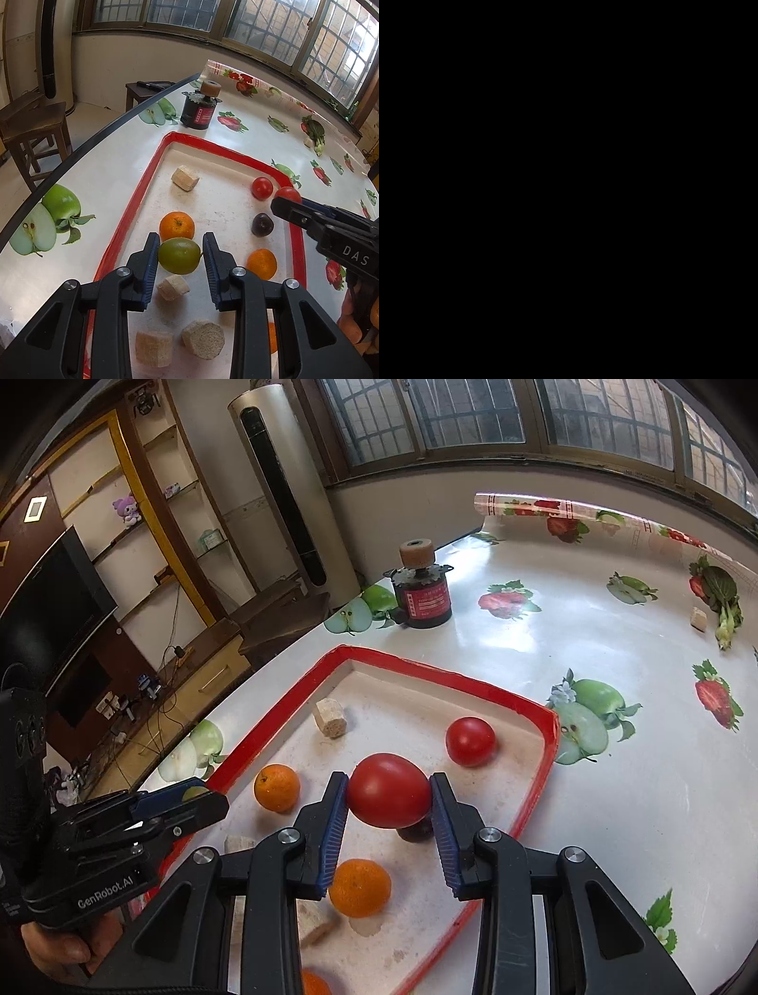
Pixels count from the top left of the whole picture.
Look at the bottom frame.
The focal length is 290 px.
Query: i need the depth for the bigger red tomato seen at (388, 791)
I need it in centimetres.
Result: ~10.5 cm
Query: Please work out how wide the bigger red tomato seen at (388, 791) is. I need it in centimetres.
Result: ~3.3 cm
